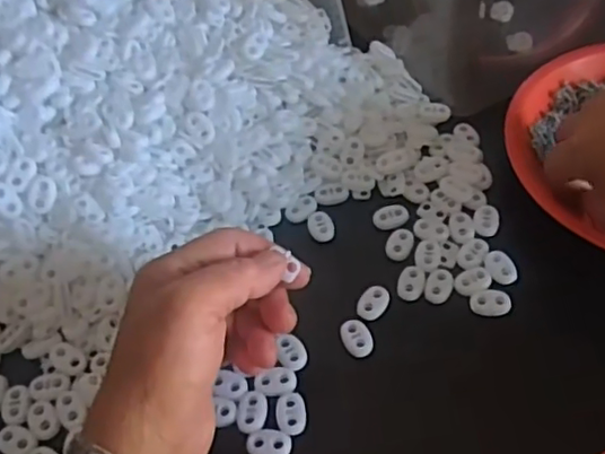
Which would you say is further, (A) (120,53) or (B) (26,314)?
(A) (120,53)

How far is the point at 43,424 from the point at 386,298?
0.653 feet

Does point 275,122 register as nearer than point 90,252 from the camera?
No

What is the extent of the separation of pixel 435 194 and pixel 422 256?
4.9 centimetres

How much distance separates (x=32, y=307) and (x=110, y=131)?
0.11 metres

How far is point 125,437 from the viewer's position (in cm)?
26.4

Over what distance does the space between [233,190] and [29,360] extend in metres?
0.16

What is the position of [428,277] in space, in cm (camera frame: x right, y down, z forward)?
(7.5, 3.0, 39.4)

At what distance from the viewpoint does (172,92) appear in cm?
43.0

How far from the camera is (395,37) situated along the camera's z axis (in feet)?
1.65

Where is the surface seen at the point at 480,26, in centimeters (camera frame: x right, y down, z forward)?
(14.2, -16.0, 53.1)

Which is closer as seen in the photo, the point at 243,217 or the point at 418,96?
the point at 243,217

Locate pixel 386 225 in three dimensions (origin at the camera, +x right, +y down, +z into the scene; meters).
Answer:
(0.053, -0.001, 0.421)

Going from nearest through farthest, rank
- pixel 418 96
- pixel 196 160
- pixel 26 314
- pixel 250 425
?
pixel 250 425, pixel 26 314, pixel 196 160, pixel 418 96

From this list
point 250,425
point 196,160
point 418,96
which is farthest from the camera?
point 418,96

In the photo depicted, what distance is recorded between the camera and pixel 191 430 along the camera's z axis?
28.3cm

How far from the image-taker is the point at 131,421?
265mm

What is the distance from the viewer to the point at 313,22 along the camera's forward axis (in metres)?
0.47

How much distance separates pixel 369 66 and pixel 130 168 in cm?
18.7

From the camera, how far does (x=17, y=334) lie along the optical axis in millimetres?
394

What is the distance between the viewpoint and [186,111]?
432 millimetres

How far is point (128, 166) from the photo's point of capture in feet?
1.34

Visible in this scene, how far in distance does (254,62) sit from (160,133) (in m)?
0.08
